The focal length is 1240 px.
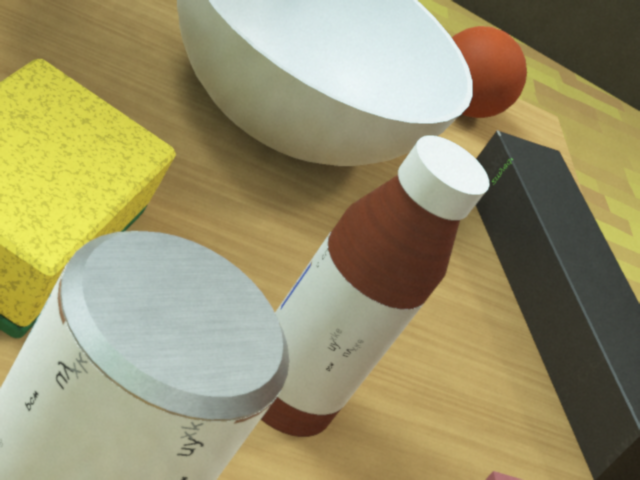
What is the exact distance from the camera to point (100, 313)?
31.2 centimetres

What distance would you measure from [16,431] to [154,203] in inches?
9.50

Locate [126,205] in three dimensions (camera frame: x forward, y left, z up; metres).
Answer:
(0.494, 0.077, 0.014)

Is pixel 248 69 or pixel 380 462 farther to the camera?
pixel 248 69

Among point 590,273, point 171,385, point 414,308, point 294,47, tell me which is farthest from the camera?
point 294,47

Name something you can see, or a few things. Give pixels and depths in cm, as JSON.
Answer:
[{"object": "bottle", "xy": [371, 282], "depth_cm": 44.9}, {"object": "ball", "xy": [491, 69], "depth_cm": 74.5}]

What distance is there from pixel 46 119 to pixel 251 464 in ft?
0.530

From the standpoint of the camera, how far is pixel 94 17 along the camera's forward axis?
65.2 centimetres

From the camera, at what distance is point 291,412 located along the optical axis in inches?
19.25

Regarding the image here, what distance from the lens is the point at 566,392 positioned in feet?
1.981

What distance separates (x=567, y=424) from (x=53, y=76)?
11.40 inches

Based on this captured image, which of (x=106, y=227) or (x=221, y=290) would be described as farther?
(x=106, y=227)

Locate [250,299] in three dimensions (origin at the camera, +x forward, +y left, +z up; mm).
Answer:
(345, 19, -17)

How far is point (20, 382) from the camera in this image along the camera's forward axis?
1.085ft

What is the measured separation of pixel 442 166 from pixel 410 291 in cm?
4.8

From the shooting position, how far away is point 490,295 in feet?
2.122

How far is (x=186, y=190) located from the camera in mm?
582

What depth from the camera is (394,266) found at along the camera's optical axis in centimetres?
44.5
